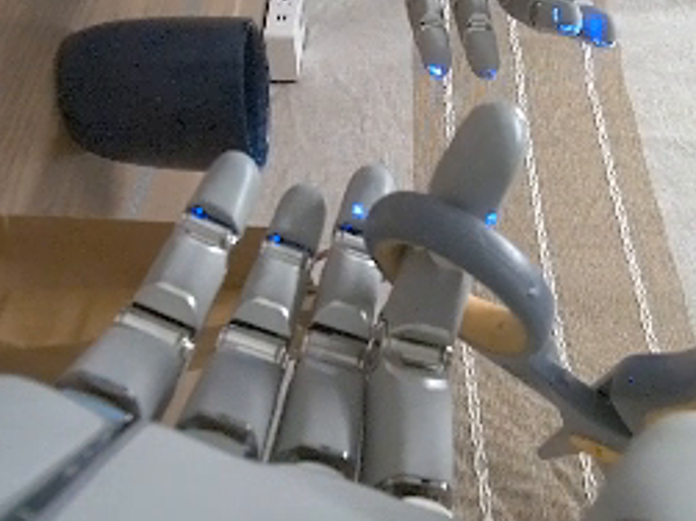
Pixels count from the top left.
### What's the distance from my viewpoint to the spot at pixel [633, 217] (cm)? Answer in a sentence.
The estimated depth of the spot at pixel [633, 217] from the camera is 77.2cm.

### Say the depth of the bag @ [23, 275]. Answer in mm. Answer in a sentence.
The bag @ [23, 275] sits 276mm from the camera.

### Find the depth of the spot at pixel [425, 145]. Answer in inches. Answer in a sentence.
In camera coordinates, the spot at pixel [425, 145] has a depth of 34.0in.

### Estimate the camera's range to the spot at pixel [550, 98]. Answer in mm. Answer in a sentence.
Measured from the camera, the spot at pixel [550, 98] is 901mm away.

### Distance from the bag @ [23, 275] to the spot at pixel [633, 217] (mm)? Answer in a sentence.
The bag @ [23, 275] lies at a distance from the spot at pixel [633, 217] of about 712mm.

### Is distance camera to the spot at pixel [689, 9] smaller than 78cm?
no

